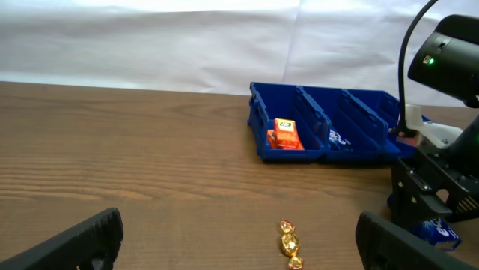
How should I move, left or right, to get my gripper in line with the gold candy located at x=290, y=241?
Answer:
Right
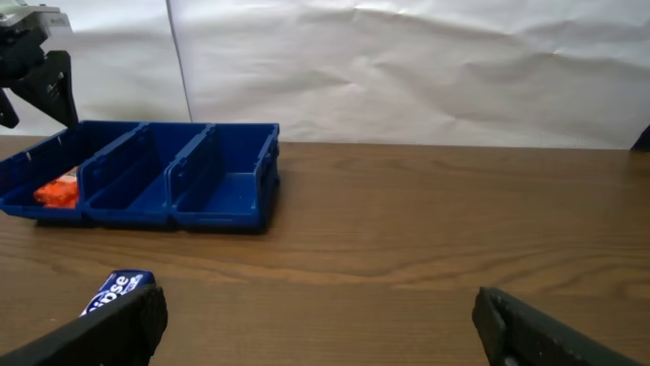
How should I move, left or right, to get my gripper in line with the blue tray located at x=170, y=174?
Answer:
Left
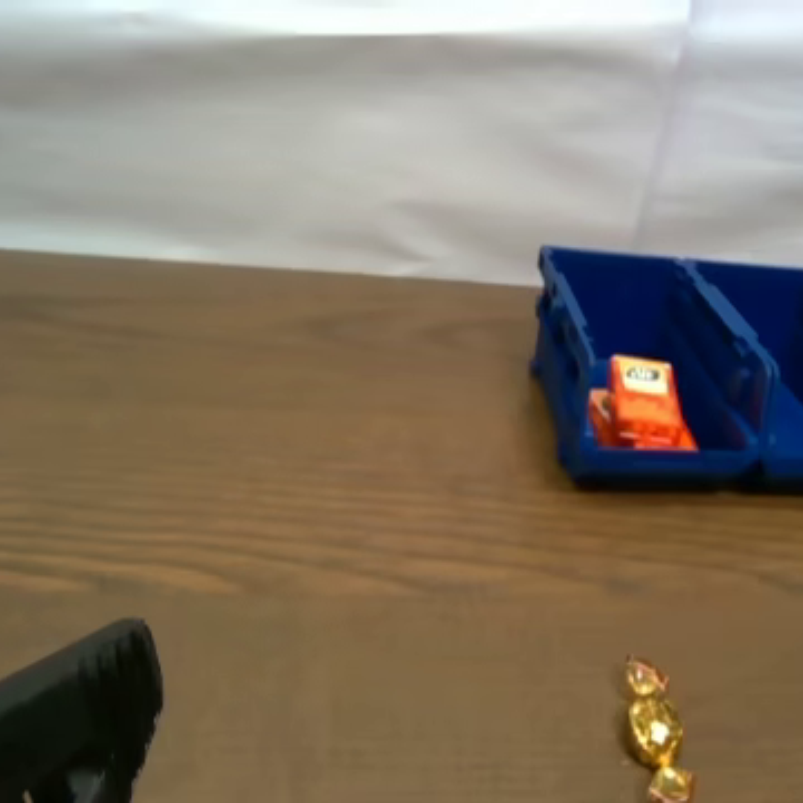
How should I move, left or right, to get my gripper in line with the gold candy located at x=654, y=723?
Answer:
Right
